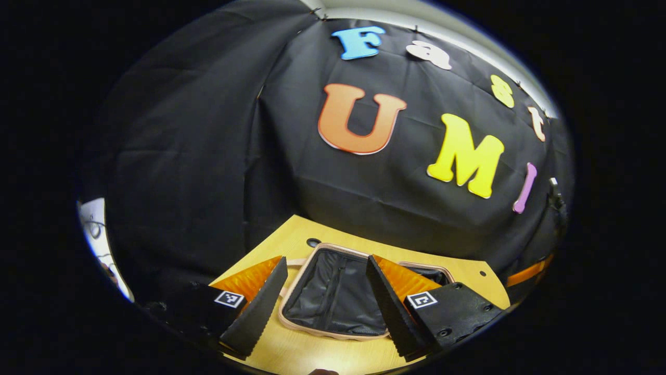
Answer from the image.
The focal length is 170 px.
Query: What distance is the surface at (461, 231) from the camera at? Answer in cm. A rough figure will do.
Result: approx. 53 centimeters
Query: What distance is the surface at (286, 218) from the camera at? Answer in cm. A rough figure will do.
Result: approx. 69 centimeters
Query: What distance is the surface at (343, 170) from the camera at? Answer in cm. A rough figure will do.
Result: approx. 59 centimeters
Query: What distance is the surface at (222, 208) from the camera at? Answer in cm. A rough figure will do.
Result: approx. 56 centimeters
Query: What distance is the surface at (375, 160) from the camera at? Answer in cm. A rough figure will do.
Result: approx. 56 centimeters
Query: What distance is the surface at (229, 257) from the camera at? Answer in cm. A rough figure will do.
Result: approx. 61 centimeters
